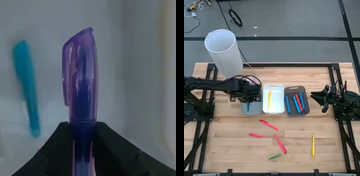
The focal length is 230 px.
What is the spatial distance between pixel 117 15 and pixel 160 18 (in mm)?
43

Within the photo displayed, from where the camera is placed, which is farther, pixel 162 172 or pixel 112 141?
pixel 112 141

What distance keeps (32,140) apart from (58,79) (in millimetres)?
66

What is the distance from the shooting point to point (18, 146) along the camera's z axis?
0.717 ft

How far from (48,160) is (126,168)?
2.2 cm

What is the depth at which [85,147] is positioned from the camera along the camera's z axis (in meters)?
0.10

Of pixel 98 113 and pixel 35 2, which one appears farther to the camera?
pixel 98 113

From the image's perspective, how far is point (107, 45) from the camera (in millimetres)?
223

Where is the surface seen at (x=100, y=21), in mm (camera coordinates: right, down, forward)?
(11, -61, 218)

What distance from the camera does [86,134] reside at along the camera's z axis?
9.8 cm

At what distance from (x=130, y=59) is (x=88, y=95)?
0.14m

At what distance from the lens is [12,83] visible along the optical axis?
0.682ft

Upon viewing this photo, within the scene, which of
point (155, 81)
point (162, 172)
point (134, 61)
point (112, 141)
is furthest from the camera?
point (134, 61)

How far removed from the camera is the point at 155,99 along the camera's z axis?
0.19 metres

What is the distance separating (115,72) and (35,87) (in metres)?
0.08

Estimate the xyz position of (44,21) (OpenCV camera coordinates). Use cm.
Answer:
(-3.9, -6.0, 20.6)

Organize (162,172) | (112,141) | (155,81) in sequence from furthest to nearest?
(155,81), (112,141), (162,172)

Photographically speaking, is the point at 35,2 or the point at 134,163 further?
the point at 35,2

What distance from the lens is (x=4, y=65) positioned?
0.668ft

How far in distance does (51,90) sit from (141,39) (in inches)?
3.86

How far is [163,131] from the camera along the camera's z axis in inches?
7.15

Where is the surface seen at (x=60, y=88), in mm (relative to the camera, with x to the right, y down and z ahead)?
(-26, 1, 219)

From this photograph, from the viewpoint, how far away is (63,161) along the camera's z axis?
66 millimetres
